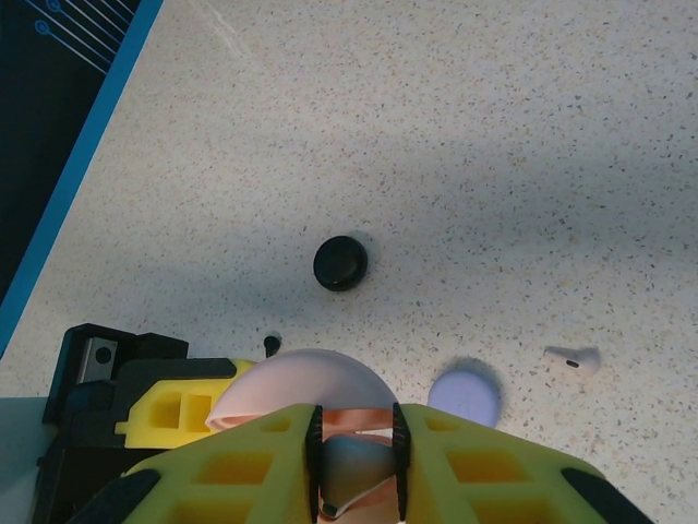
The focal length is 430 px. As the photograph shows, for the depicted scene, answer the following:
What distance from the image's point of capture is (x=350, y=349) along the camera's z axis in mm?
357

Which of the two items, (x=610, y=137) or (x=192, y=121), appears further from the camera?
(x=192, y=121)

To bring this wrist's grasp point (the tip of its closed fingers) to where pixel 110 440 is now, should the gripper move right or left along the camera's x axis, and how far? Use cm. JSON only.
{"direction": "left", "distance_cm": 7.4}

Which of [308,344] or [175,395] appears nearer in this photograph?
[175,395]

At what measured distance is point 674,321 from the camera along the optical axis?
0.270 meters

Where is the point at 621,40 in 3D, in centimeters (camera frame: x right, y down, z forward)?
(21.5, -17.9, 33.6)

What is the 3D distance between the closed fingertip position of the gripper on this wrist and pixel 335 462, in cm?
1.1

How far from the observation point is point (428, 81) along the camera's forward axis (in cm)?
40.2

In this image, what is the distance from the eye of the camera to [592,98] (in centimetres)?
33.2

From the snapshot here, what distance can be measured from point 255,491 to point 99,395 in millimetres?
103

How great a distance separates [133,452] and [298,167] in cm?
34.1

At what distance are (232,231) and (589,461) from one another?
367 millimetres

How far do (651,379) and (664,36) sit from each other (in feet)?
0.847

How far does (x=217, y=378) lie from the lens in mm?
126

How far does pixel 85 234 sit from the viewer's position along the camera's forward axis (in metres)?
0.559

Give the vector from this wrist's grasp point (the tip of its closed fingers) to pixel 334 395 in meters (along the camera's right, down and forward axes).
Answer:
(-0.005, -0.006, 0.001)

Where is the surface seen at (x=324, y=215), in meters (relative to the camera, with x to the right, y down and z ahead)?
(-0.025, -0.048, 0.407)

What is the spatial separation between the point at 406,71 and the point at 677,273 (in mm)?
288

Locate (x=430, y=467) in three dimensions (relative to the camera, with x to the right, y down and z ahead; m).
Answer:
(0.012, 0.029, 0.062)

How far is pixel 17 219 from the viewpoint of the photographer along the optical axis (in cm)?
61.2

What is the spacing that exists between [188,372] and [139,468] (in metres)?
0.068

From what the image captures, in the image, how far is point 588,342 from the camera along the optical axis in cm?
28.7

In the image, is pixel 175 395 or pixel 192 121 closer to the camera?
pixel 175 395

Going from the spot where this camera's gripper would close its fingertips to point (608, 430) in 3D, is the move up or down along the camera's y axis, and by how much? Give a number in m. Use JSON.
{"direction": "down", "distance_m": 0.070}

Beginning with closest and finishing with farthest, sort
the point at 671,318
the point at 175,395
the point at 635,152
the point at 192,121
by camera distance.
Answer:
the point at 175,395, the point at 671,318, the point at 635,152, the point at 192,121

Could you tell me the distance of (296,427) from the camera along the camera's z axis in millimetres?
77

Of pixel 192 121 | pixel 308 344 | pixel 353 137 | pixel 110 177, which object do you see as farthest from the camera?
pixel 110 177
